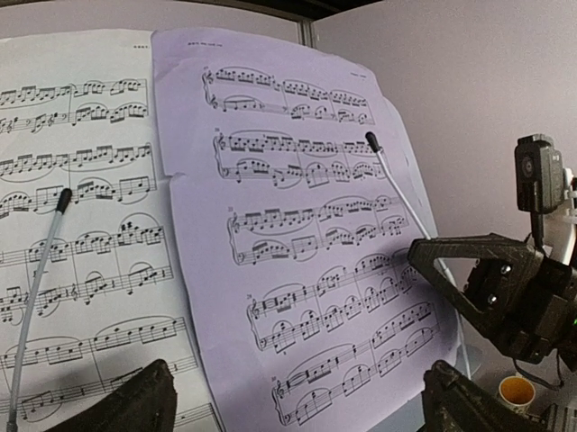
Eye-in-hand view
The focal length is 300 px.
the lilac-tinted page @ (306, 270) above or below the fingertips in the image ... above
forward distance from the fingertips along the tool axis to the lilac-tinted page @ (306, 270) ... 86 mm
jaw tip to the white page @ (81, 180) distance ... 134 mm
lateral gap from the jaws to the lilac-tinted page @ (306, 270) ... 4 mm to the right
